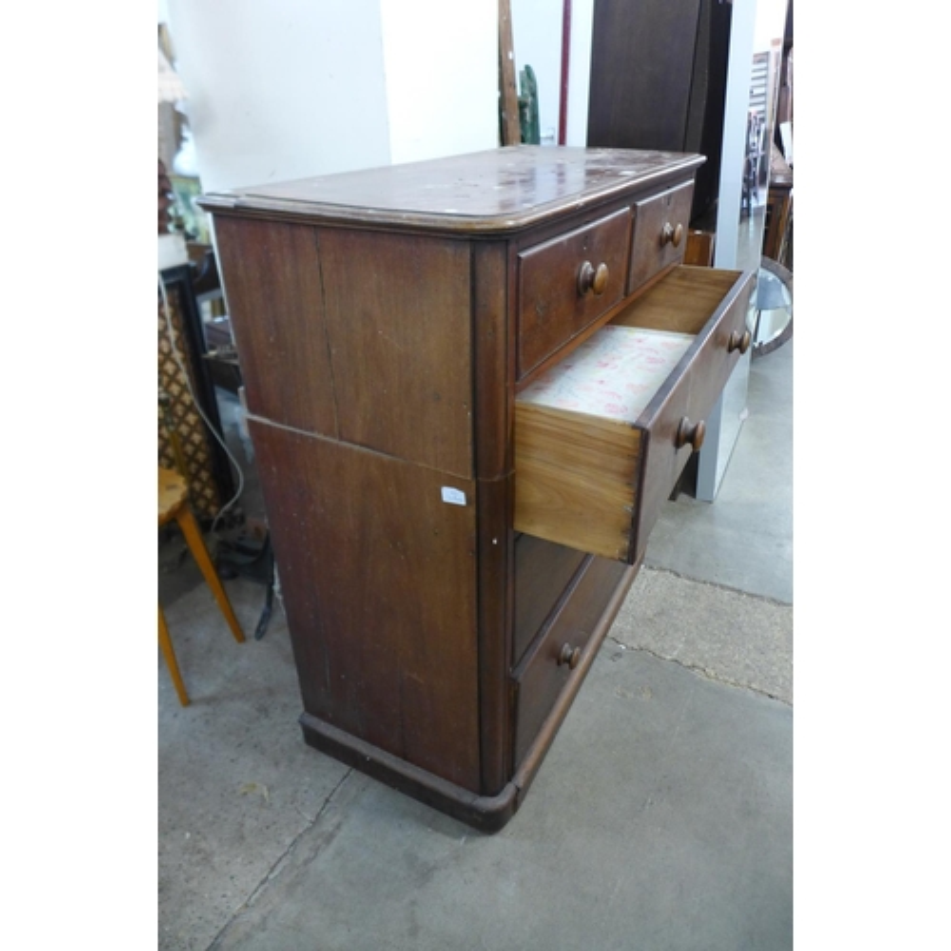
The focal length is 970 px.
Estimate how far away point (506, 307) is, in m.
1.70
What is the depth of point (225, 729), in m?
2.67
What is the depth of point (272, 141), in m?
2.66
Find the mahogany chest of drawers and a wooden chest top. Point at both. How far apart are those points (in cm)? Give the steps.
Mahogany chest of drawers: pixel (453, 449), depth: about 185.3 cm
Wooden chest top: pixel (465, 191), depth: about 189.6 cm
Difference in the image plane: about 50.5 cm
Depth difference = 189.6 - 185.3 = 4.3 cm
Distance = sqrt(difference in the image plane^2 + depth difference^2) = sqrt(50.5^2 + 4.3^2) = 50.7 cm
